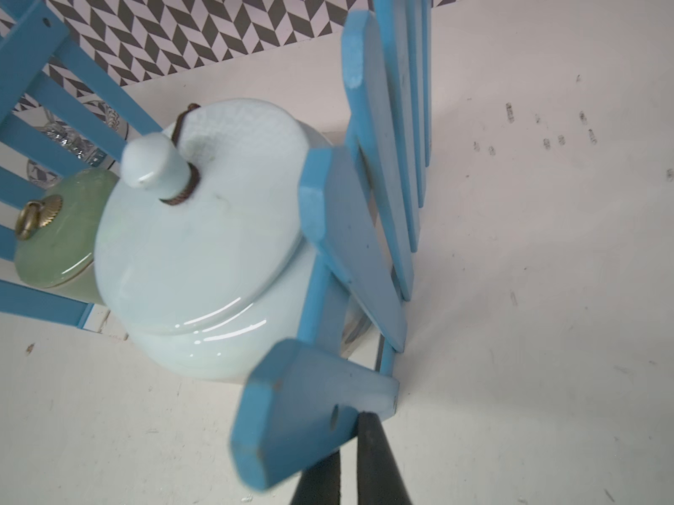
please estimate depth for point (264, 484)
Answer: Approximately 4.6 cm.
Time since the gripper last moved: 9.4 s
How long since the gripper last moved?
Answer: The gripper last moved 9.4 s ago.
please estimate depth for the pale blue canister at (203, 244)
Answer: Approximately 10.7 cm.
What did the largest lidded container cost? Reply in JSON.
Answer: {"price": null, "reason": "can't tell from the photo"}
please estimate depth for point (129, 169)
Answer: Approximately 10.2 cm.
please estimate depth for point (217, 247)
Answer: Approximately 10.4 cm.
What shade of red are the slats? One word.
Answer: Blue
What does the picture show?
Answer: A large pale canister and a smaller green one stand among blue slatted pieces on a scuffed white surface, with a black, white and grey patterned backdrop behind.
